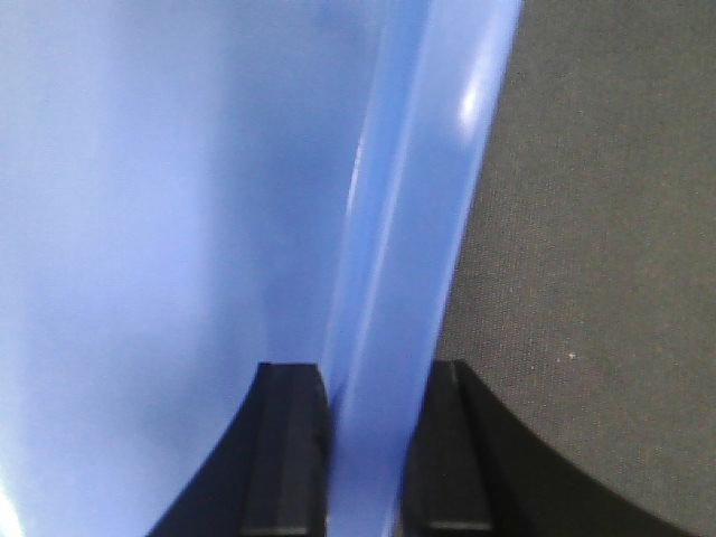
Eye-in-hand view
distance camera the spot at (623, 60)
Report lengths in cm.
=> 29.5cm.
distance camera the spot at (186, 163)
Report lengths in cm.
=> 14.2cm.
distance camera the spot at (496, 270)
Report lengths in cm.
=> 27.4cm.
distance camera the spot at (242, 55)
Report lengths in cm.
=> 14.2cm.
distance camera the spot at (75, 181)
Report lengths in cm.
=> 13.9cm.
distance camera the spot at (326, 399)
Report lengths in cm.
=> 10.1cm.
